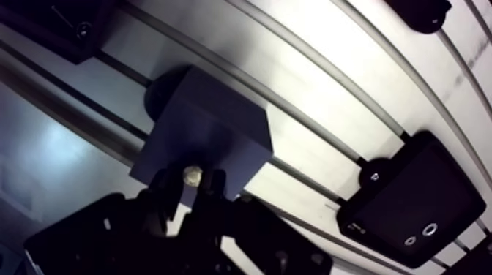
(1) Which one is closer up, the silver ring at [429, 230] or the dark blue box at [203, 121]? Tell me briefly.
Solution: Going with the dark blue box.
